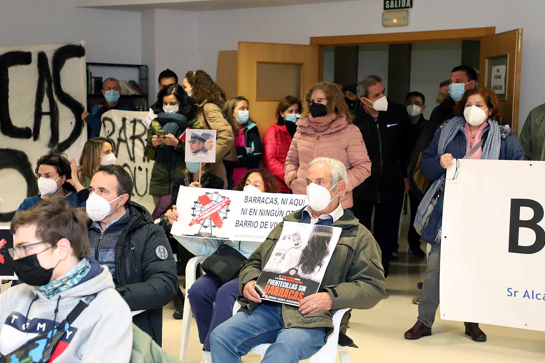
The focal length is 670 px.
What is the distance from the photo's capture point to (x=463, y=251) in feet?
13.2

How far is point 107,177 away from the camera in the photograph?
10.1ft

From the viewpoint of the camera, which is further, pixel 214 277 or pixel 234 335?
pixel 214 277

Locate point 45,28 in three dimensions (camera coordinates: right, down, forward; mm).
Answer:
(-2572, -1730, 7599)

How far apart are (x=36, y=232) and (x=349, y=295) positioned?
1402mm

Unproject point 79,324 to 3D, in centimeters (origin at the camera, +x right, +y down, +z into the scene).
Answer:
(-57, 43, 200)

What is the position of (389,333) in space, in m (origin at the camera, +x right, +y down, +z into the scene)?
(0.76, 0.99, 4.38)

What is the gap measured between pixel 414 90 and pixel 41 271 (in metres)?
10.2

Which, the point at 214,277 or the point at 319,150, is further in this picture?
the point at 319,150

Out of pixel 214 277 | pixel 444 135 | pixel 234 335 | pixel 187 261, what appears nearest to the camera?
pixel 234 335

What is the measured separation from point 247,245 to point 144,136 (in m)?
3.43

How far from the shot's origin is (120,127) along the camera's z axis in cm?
688

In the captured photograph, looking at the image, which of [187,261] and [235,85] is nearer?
[187,261]

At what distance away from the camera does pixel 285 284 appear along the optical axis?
297 cm

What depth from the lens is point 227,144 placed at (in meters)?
5.52

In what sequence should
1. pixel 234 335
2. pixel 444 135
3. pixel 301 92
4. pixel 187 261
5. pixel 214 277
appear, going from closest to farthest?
pixel 234 335 → pixel 214 277 → pixel 444 135 → pixel 187 261 → pixel 301 92

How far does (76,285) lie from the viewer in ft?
6.67

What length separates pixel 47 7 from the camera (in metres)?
7.60

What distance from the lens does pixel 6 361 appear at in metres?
2.03

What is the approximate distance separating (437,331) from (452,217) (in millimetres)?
853

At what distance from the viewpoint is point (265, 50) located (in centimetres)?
656

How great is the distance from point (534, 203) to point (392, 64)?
7.81 m

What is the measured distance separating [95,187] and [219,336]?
0.88m
